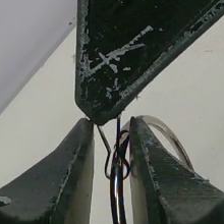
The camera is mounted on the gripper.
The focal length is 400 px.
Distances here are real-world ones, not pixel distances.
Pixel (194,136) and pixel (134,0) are 0.392 metres apart.
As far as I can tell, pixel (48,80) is 0.692 metres from the camera.
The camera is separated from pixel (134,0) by 0.119 metres.
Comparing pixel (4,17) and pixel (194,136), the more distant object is pixel (4,17).
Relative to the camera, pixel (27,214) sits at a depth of 0.068 metres.
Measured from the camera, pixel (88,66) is 0.127 metres away.
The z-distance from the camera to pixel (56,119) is 0.624 metres.
